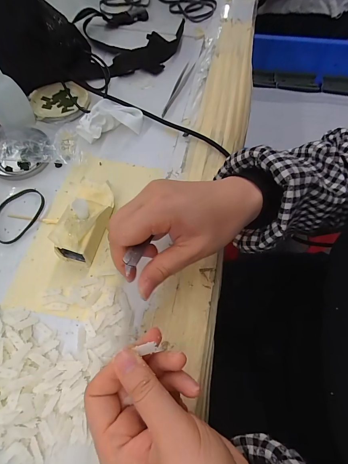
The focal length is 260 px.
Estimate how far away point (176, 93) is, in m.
0.374
